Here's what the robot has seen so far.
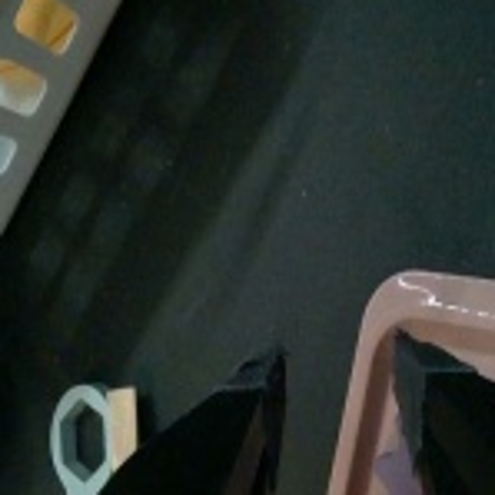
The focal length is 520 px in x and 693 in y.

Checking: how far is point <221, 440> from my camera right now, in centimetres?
about 9.4 cm
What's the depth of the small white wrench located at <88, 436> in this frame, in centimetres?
about 25.8 cm
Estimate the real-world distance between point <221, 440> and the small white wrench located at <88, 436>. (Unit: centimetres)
about 18.4 cm
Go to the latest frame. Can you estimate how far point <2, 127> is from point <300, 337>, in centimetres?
about 15.3 cm
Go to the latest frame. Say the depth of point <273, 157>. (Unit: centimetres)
about 22.9 cm
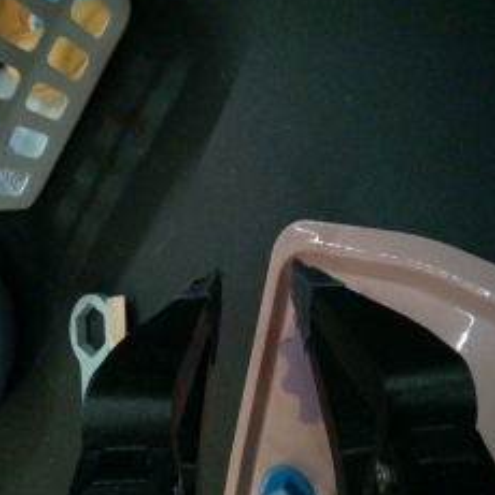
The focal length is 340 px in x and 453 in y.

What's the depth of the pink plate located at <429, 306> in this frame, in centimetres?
about 17.9 cm
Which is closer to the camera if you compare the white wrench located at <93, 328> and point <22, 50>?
point <22, 50>
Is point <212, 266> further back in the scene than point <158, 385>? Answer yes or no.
yes
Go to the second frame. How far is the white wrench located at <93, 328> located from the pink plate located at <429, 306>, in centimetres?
about 22.3 cm
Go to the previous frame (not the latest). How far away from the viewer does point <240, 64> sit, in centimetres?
about 24.1 cm
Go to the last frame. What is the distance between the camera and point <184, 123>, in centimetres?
about 23.2 cm
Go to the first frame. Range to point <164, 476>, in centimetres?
about 8.4 cm
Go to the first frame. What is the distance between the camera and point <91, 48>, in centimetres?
about 26.5 cm
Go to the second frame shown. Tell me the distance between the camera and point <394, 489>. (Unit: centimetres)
about 7.4 cm
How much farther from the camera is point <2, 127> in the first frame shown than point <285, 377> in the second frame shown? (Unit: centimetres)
5.2 cm
